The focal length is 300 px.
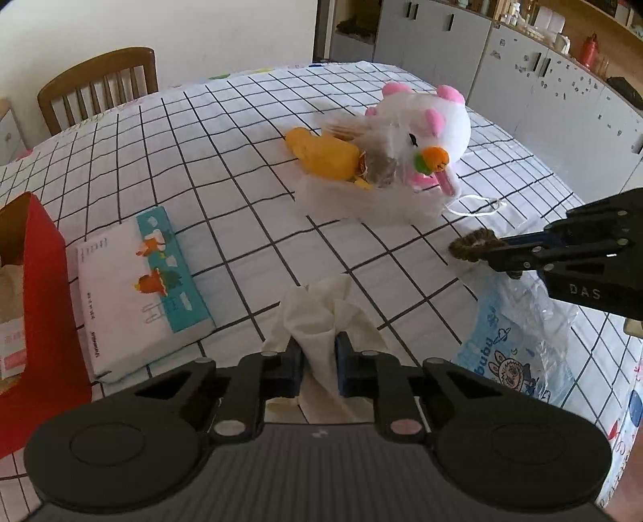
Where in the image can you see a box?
(41, 280)

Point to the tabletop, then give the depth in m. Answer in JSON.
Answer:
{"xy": [249, 133], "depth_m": 0.321}

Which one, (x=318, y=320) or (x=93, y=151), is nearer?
(x=318, y=320)

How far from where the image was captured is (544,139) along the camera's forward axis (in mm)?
1380

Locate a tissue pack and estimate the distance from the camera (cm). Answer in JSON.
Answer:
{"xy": [137, 290], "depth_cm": 16.6}

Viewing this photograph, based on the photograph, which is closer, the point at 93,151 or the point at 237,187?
the point at 237,187

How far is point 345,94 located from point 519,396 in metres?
0.466

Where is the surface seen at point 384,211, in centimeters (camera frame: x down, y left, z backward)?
(-4.9, -5.7, -25.5)

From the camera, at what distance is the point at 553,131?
1296 mm

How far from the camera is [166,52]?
0.787 meters

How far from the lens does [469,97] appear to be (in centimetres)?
170.1

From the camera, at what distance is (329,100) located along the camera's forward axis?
39.6 centimetres

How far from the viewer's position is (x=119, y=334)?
0.149 m

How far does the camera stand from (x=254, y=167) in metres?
0.281

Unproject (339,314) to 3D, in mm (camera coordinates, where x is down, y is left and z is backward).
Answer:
(24, -11, -154)

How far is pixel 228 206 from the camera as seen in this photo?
247 mm

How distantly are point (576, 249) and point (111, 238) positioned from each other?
0.311 meters

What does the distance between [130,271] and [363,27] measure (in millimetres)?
3059

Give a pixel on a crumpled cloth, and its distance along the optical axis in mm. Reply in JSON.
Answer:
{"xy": [325, 321], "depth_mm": 148}

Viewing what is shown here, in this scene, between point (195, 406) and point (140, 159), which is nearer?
point (195, 406)

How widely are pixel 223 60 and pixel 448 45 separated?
1653 millimetres
